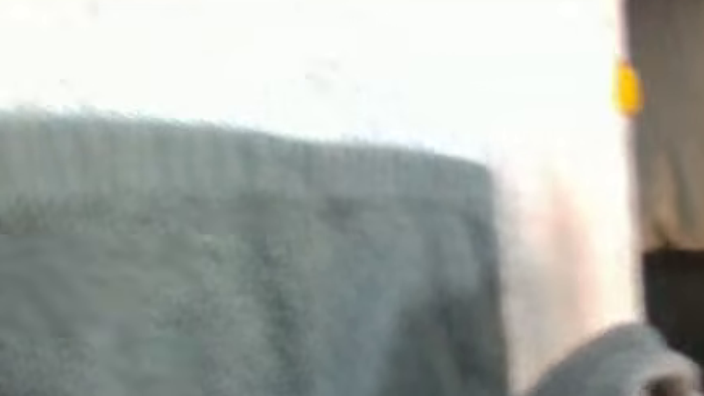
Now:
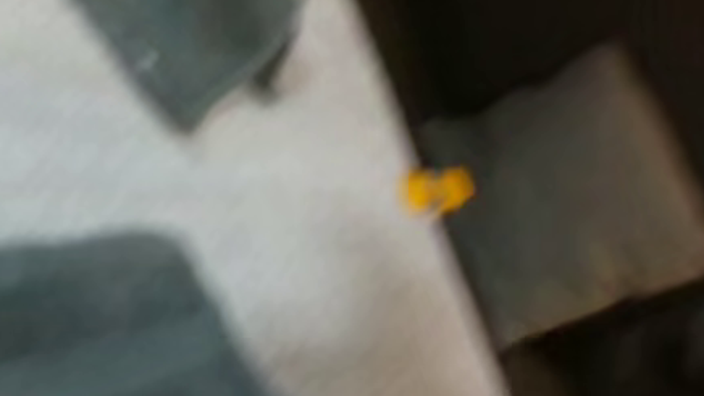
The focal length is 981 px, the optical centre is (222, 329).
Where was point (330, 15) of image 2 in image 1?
out of view
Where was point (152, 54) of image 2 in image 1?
out of view
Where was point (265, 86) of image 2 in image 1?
out of view
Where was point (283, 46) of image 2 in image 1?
out of view
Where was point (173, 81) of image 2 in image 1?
out of view
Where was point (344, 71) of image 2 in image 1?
out of view
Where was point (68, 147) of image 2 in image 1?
out of view
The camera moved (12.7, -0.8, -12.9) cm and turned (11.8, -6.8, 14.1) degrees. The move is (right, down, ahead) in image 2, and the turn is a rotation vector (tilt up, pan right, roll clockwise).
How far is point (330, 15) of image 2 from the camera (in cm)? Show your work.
Same point in image 1: out of view, so can't triangulate
Estimated depth ≈ 69.7 cm
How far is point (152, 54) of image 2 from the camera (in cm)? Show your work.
Same point in image 1: out of view, so can't triangulate
Estimated depth ≈ 49.5 cm
